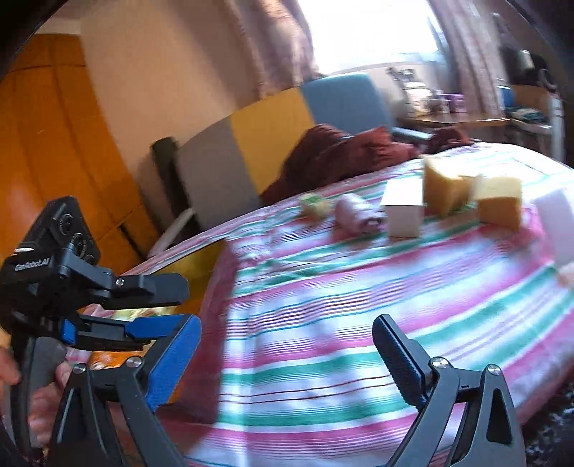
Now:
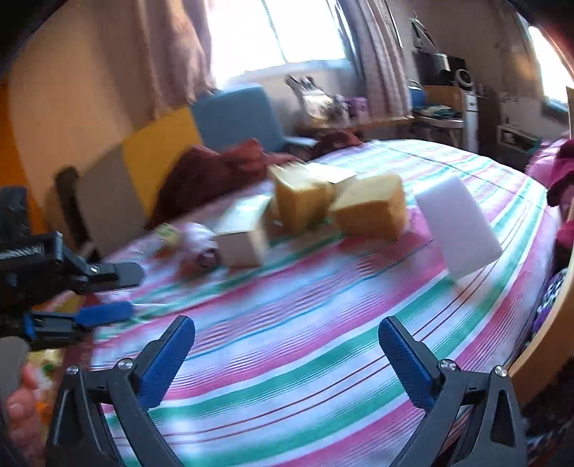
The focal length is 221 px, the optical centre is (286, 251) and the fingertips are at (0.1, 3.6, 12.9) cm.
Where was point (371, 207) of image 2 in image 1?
[504, 202]
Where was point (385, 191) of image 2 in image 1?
[513, 190]
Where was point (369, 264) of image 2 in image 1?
[503, 247]
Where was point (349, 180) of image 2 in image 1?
[479, 177]
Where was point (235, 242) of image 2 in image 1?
[402, 214]
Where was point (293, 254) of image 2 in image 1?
[444, 231]
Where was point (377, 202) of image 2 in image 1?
[510, 198]
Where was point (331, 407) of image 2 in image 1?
[492, 347]
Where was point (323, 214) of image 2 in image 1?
[461, 203]
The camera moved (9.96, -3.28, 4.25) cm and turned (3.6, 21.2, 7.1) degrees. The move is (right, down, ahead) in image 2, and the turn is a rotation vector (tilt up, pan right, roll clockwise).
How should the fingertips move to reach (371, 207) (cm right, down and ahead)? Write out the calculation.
Same point in image 1: (504, 202)
Lens distortion: too large to triangulate
Depth by eye ≈ 21.5 cm
Right of the camera ≈ 8.8 cm
Down from the camera ≈ -4.6 cm
From the fingertips = (right, down, depth) − fingertips = (8.8, -4.6, 21.5) − (0.1, 3.6, 12.9) = (8.7, -8.2, 8.6) cm
Would closing now pinch that exact spot? no
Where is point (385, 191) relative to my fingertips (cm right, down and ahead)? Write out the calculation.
Same point in image 1: (513, 190)
Lens distortion: too large to triangulate
Depth by eye ≈ 21.2 cm
Right of the camera ≈ 10.5 cm
Down from the camera ≈ -6.4 cm
From the fingertips = (right, down, depth) − fingertips = (10.5, -6.4, 21.2) − (0.1, 3.6, 12.9) = (10.4, -10.0, 8.3) cm
Would closing now pinch that exact spot? no
